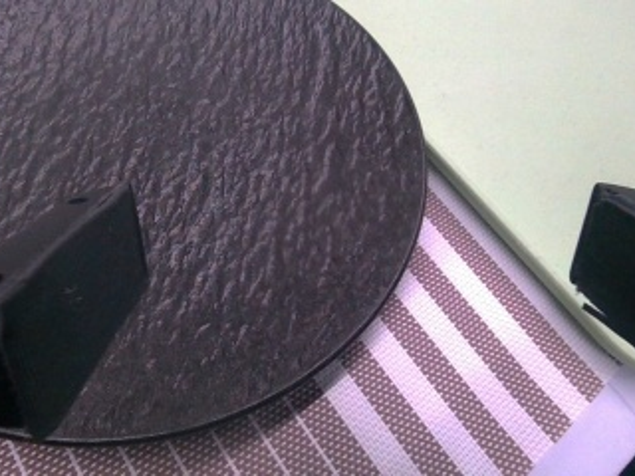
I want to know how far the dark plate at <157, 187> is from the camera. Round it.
Along the camera's viewing axis, the dark plate at <157, 187> is 16 cm out.
